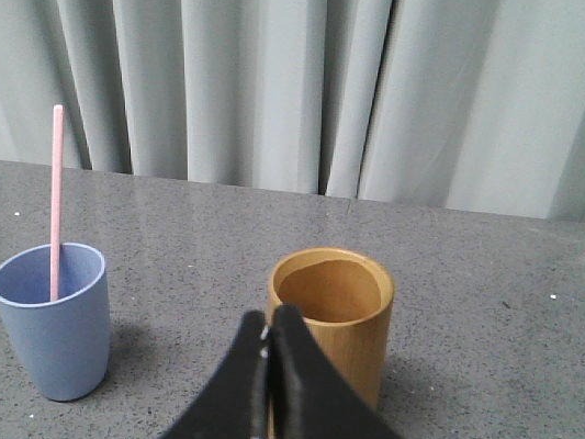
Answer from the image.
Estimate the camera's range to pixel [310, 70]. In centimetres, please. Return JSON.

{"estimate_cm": 65.7}

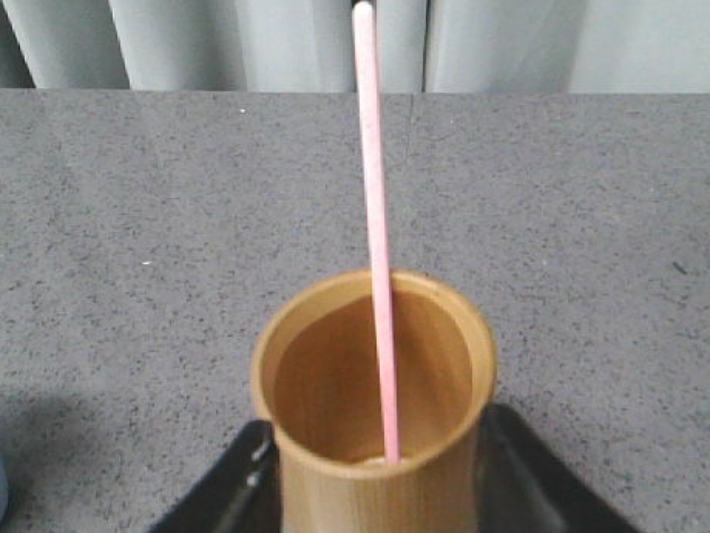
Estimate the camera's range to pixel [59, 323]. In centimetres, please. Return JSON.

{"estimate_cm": 44.5}

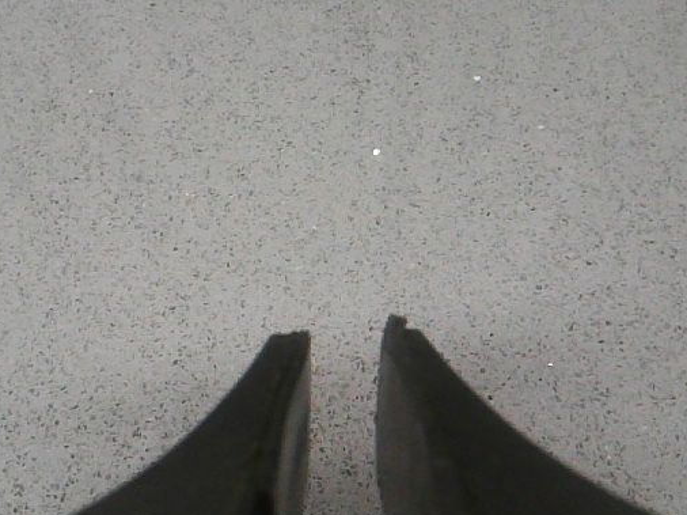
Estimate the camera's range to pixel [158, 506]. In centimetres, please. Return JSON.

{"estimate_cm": 6.8}

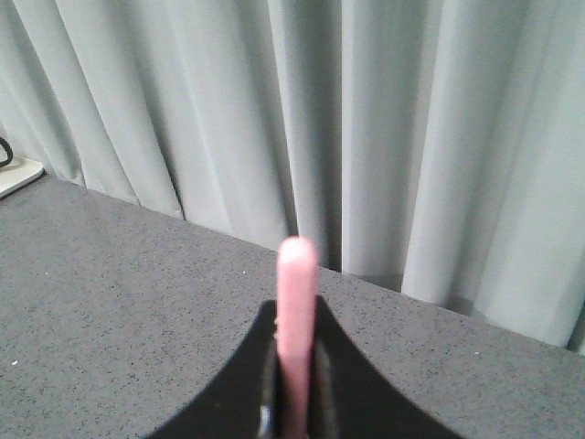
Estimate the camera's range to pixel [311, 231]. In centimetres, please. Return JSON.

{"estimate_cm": 61.0}

